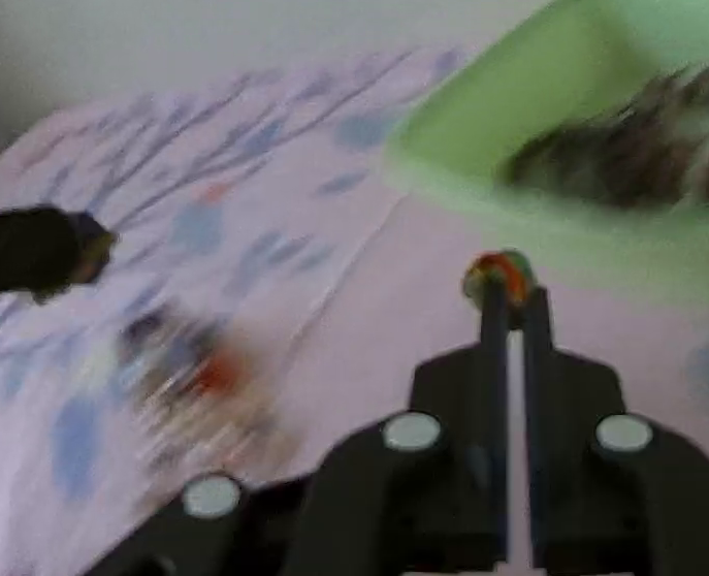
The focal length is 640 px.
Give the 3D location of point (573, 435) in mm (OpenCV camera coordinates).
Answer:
(29, 21, 84)

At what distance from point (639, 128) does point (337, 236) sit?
15.0 cm

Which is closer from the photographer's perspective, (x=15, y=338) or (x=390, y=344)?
(x=390, y=344)

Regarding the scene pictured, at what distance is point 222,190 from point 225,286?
0.10 meters

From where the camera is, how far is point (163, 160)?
1.532ft

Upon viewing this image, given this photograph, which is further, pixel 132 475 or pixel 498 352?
pixel 132 475

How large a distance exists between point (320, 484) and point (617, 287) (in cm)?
16.4

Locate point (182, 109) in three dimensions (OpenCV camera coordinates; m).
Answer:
(-0.154, -0.146, 0.524)

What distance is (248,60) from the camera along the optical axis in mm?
476

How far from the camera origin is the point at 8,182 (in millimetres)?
617

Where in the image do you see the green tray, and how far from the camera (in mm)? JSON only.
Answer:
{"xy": [705, 261], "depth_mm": 157}

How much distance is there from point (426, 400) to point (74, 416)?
26.4cm

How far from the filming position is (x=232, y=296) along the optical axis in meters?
0.31

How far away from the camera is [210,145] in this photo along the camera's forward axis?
45.3 cm

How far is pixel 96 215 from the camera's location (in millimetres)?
455

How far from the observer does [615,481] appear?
77 mm

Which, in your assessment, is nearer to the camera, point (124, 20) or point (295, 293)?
point (295, 293)

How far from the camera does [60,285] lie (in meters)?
0.14
